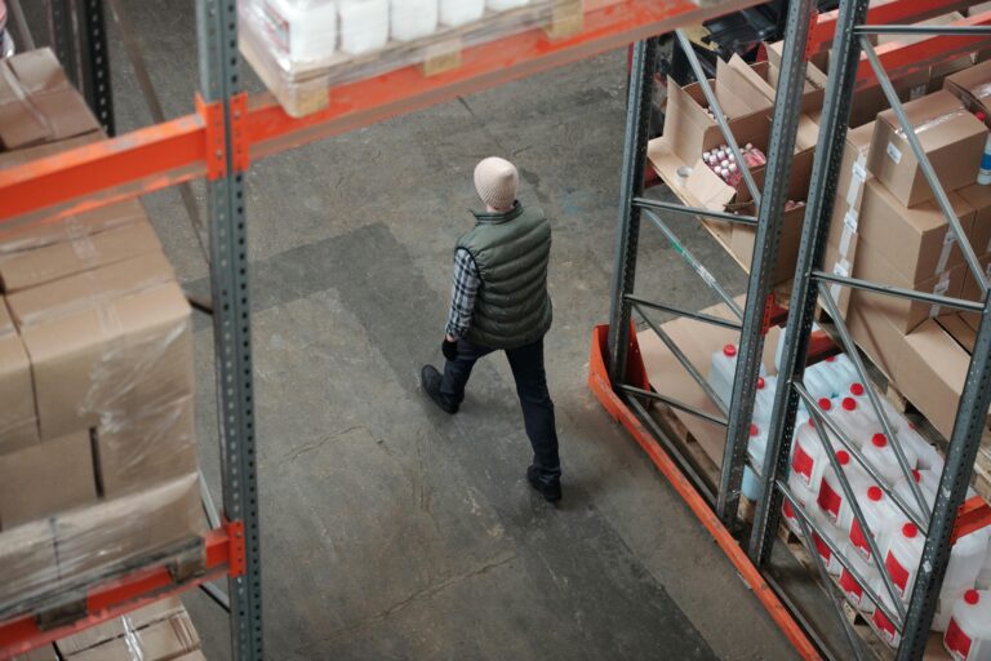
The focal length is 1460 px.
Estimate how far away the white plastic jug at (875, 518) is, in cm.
687.9
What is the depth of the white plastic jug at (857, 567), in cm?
710.9
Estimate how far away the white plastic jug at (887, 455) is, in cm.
690.6
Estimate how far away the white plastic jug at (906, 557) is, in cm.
673.0
